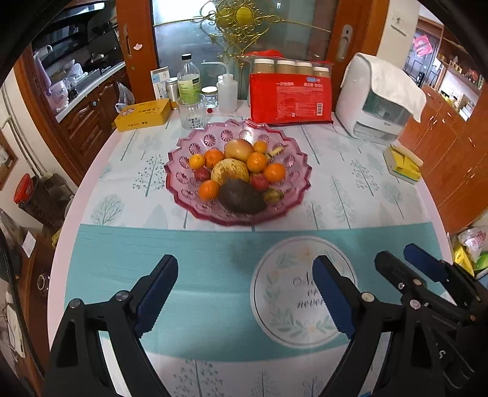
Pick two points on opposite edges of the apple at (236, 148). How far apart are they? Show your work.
True size ≈ 5.8 cm
Edge pixels: (224, 146), (252, 152)
Size in the image = √((252 - 224)² + (152 - 146)²) = 29 px
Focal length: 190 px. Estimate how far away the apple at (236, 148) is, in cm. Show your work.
Depth = focal length × true size / size in the image = 190 × 5.8 / 29 = 38.0 cm
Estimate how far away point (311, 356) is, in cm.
22.2
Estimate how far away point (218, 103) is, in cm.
54.1
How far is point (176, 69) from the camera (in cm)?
51.0
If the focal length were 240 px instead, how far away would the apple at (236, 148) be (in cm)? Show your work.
Depth = focal length × true size / size in the image = 240 × 5.8 / 29 = 48.0 cm
